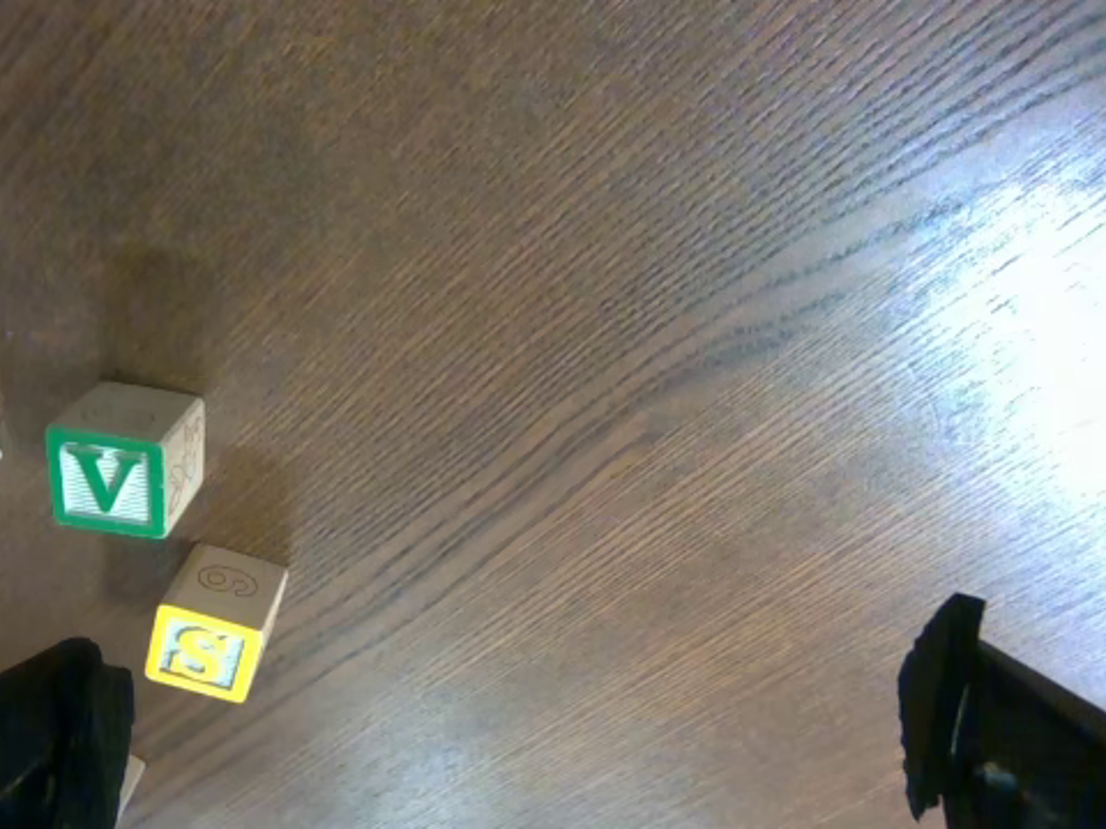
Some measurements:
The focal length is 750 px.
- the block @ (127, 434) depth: 7.5 inches
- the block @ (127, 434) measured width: 1.6 inches
